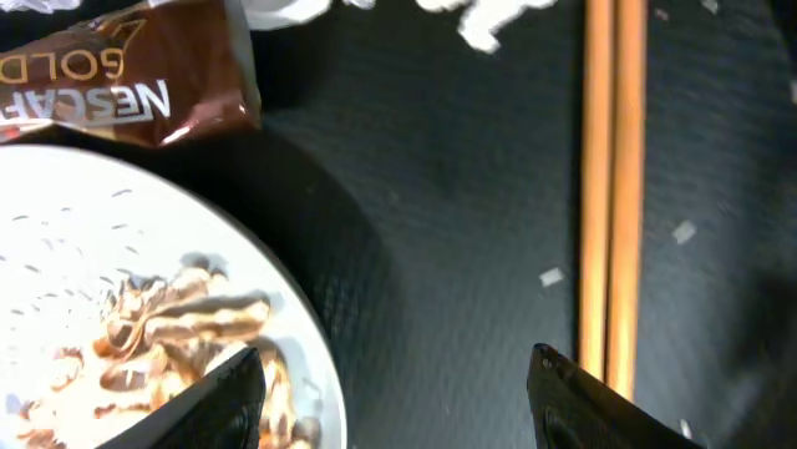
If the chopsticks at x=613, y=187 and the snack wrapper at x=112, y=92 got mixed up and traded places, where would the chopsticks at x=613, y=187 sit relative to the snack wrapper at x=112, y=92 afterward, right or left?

left

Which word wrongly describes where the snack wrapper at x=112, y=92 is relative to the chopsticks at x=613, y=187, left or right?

right

